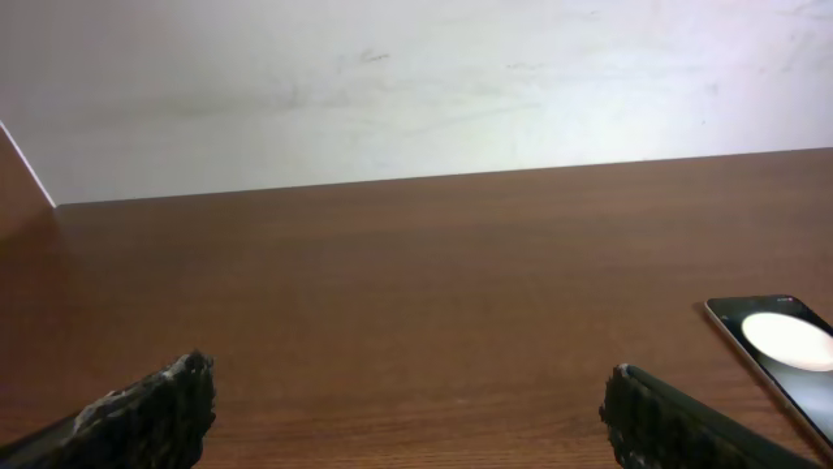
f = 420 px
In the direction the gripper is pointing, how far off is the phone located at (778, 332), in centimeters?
17.6
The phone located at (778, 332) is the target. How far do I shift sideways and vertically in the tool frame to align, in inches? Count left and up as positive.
-10.6, -5.1
